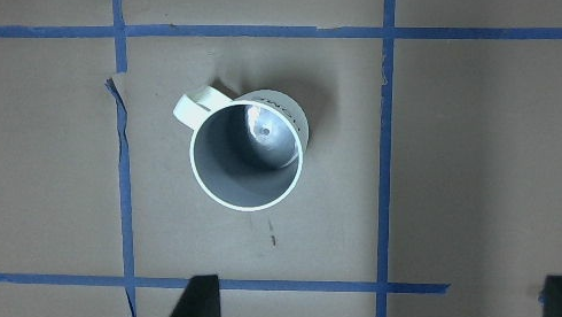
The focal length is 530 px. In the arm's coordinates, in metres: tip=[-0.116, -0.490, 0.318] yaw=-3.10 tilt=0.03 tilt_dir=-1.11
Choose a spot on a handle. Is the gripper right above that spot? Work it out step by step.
Handle: at (200, 103)
Going straight down, the gripper lands at: (358, 131)
Offset right in the picture ≈ -0.133 m
Offset up in the picture ≈ 0.033 m
Picture right, in the arm's axes = (cos(yaw), sin(yaw)) = (cos(-3.10), sin(-3.10)) = (-0.999, -0.042)
Picture up, in the arm's axes = (-sin(yaw), cos(yaw)) = (0.042, -0.999)
Move = offset right × picture right + offset up × picture up = -0.133 × (-0.999, -0.042) + 0.033 × (0.042, -0.999) = (0.134, -0.027) m
Target = tip + move = (-0.116, -0.490) + (0.134, -0.027) = (0.018, -0.517) m
Distance to move = √(0.134² + (-0.027)²) = 0.137 m
Lined up (within 0.02 m)? 0.137 ≥ 0.02, so no
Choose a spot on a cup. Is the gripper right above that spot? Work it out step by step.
Cup: at (248, 138)
Going straight down, the gripper lands at: (358, 131)
Offset right in the picture ≈ -0.101 m
Offset up in the picture ≈ -0.004 m
Picture right, in the arm's axes = (cos(yaw), sin(yaw)) = (cos(-3.10), sin(-3.10)) = (-0.999, -0.042)
Picture up, in the arm's axes = (-sin(yaw), cos(yaw)) = (0.042, -0.999)
Move = offset right × picture right + offset up × picture up = -0.101 × (-0.999, -0.042) + (-0.004) × (0.042, -0.999) = (0.101, 0.008) m
Target = tip + move = (-0.116, -0.490) + (0.101, 0.008) = (-0.015, -0.482) m
Distance to move = √(0.101² + 0.008²) = 0.101 m
Lined up (within 0.02 m)? 0.101 ≥ 0.02, so no
